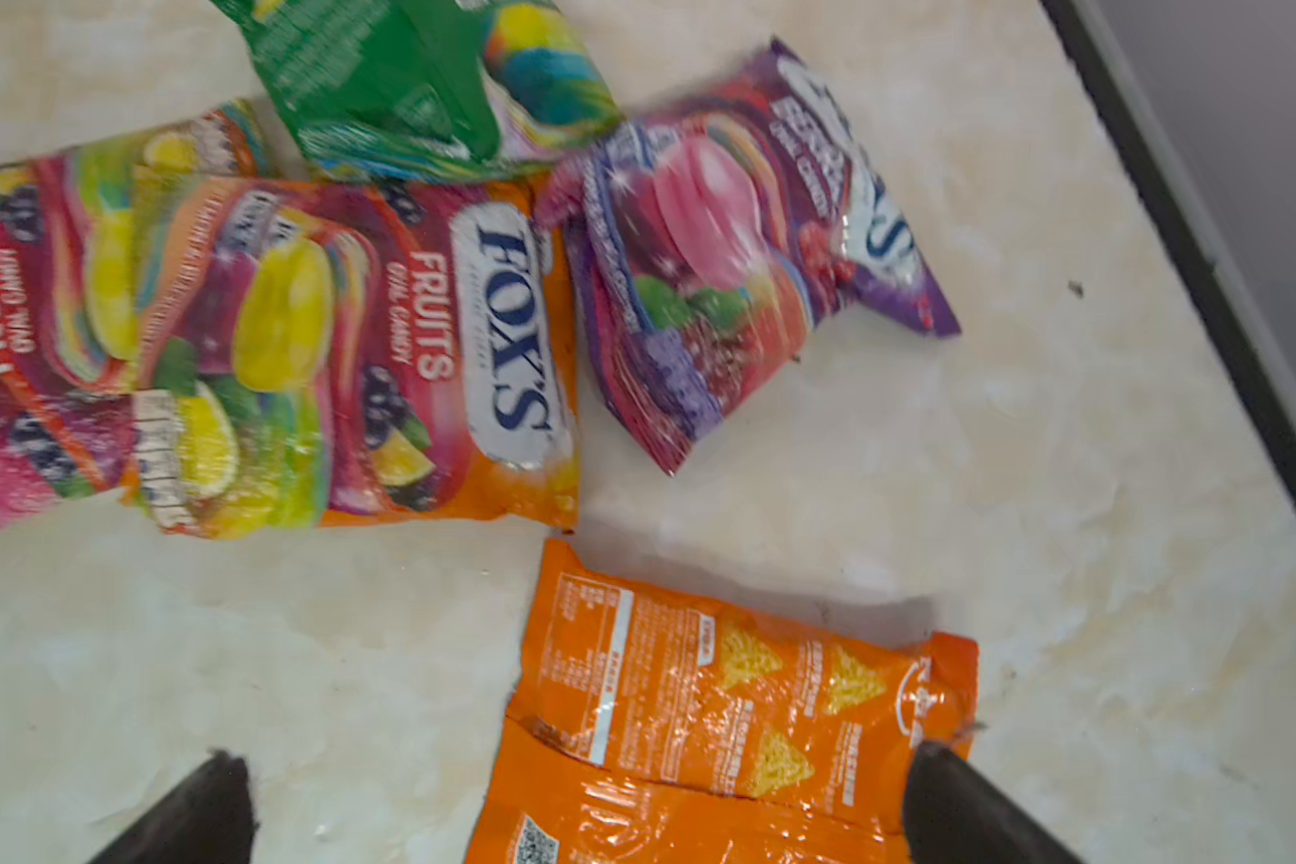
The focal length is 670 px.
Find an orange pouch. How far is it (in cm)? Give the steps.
Location: (710, 696)
Endpoints: (524, 641), (967, 748)
Size in the image = √((967 - 524)² + (748 - 641)²) = 456 px
Actual size ≈ 14.7 cm
Distance from the camera = focal length · actual size / size in the image = 670 · 14.7 / 456 = 21.6 cm
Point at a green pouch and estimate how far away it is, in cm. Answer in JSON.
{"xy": [424, 69], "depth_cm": 25.4}
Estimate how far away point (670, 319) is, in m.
0.231
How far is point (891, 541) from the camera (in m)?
0.247
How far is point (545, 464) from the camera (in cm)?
22.5
